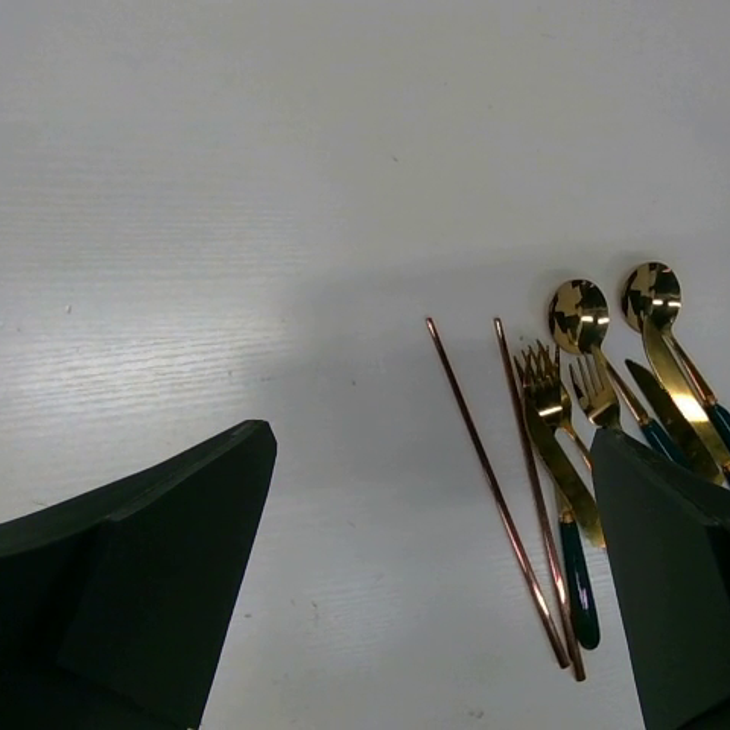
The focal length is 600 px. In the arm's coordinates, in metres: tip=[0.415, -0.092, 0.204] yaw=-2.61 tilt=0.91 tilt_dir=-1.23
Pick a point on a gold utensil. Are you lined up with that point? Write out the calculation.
Gold utensil: pixel (540, 604)
Where the gripper would land if it went straight down: (359, 402)
Gap right in the picture ≈ 0.110 m
Gap up in the picture ≈ -0.123 m
Picture right, in the arm's axes = (cos(yaw), sin(yaw)) = (cos(-2.61), sin(-2.61)) = (-0.862, -0.507)
Picture up, in the arm's axes = (-sin(yaw), cos(yaw)) = (0.507, -0.862)
Move = gap right * picture right + gap up * picture up = 0.110 * (-0.862, -0.507) + (-0.123) * (0.507, -0.862) = (-0.157, 0.050) m
New position = tip + move = (0.415, -0.092) + (-0.157, 0.050) = (0.258, -0.042) m
Distance to move = sqrt((-0.157)^2 + 0.050^2) = 0.165 m
Lined up (within 0.02 m)? 0.165 >= 0.02, so no
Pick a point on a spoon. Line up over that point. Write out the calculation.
Spoon: pixel (653, 289)
Where the gripper would land if it went straight down: (359, 402)
Gap right in the picture ≈ 0.168 m
Gap up in the picture ≈ 0.067 m
Picture right, in the arm's axes = (cos(yaw), sin(yaw)) = (cos(-2.61), sin(-2.61)) = (-0.862, -0.507)
Picture up, in the arm's axes = (-sin(yaw), cos(yaw)) = (0.507, -0.862)
Move = gap right * picture right + gap up * picture up = 0.168 * (-0.862, -0.507) + 0.067 * (0.507, -0.862) = (-0.111, -0.143) m
New position = tip + move = (0.415, -0.092) + (-0.111, -0.143) = (0.304, -0.235) m
Distance to move = sqrt((-0.111)^2 + (-0.143)^2) = 0.181 m
Already lined up (within 0.02 m)? 0.181 >= 0.02, so no
